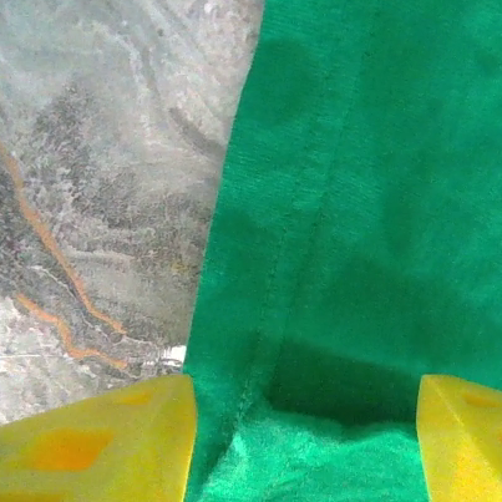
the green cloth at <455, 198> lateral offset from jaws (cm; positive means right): 2.7
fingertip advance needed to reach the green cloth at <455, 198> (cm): 1.5
